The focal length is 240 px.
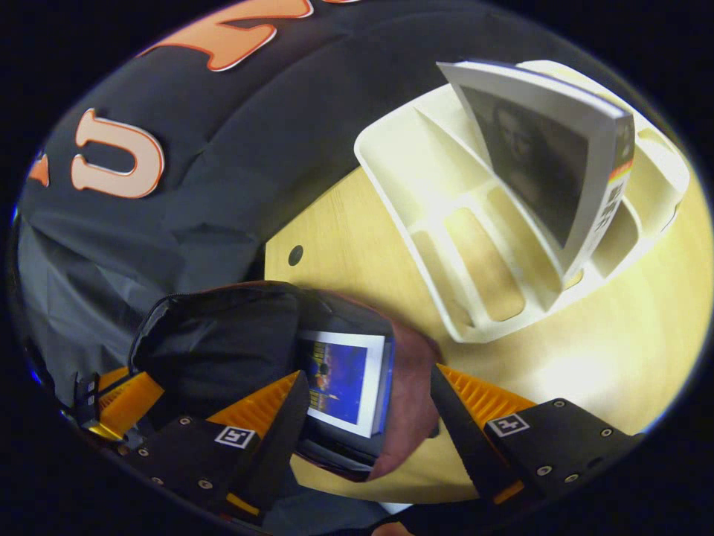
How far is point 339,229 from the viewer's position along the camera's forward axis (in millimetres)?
484

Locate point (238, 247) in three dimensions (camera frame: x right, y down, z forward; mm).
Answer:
(-354, -71, 653)

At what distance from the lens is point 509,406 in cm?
7.4

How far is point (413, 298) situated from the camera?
0.322 m

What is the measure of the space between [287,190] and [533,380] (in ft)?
1.918

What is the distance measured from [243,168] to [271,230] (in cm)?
26.1

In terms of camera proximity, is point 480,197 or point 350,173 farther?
point 350,173

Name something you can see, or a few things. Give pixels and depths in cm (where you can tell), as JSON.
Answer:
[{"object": "blue-covered book", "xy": [342, 380]}, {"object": "portrait cover", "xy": [543, 164]}, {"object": "bookshelf", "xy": [468, 254], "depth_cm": 28.2}]

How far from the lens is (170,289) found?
55.1 centimetres

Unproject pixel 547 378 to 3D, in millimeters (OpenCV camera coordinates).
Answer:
(202, 131, 166)

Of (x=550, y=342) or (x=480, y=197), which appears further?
(x=480, y=197)

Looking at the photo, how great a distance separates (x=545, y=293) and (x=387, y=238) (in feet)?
0.856

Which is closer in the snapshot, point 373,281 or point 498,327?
point 498,327

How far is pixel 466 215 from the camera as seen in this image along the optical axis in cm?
29.6

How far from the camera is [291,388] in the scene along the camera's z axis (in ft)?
0.381

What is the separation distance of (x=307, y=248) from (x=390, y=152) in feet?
1.139

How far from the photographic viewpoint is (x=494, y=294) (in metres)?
0.244

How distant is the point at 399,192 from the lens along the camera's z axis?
26.0cm
